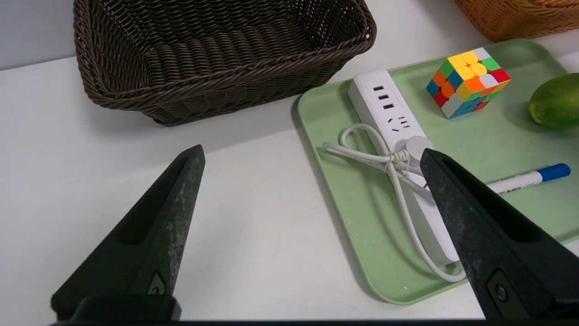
In terms of distance to the camera, between the point at (x=514, y=92) and the point at (x=304, y=285) the larger belongs to the point at (x=514, y=92).
The distance between the lens and the point at (x=76, y=217) is 0.31 metres.
The nearer to the camera, of the point at (x=493, y=248) and the point at (x=527, y=50), is the point at (x=493, y=248).
The camera sees the point at (x=175, y=245) at a depth of 0.09 metres.
Along the camera's viewing axis, the point at (x=103, y=222) is 0.31 metres out.
distance from the point at (x=493, y=248) to the point at (x=304, y=285) is roughly 0.23 metres
The vector from the point at (x=76, y=217) to the point at (x=175, y=245) has a length of 0.30 metres.
